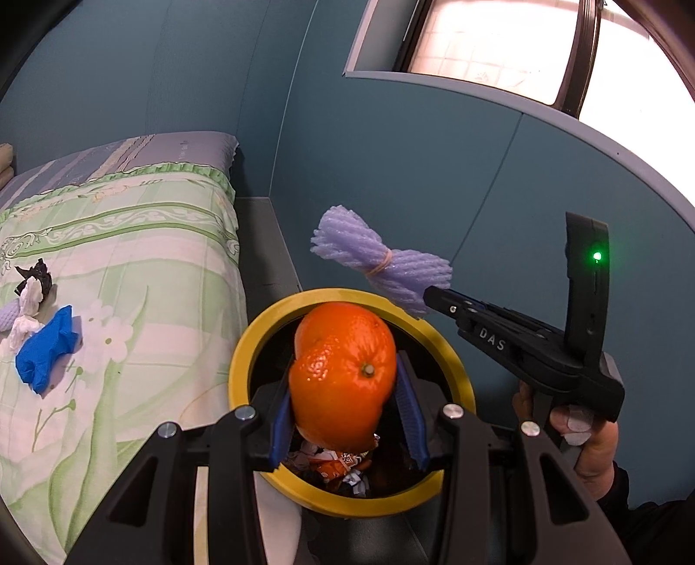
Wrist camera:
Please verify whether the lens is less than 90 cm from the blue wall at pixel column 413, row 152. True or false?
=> True.
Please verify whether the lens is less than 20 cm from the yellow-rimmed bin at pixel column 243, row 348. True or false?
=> False.
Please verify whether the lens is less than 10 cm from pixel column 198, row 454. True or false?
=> True.
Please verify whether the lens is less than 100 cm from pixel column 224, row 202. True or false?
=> True.
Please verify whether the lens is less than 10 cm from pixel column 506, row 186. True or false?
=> False.
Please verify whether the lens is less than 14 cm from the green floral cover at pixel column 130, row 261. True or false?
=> False.
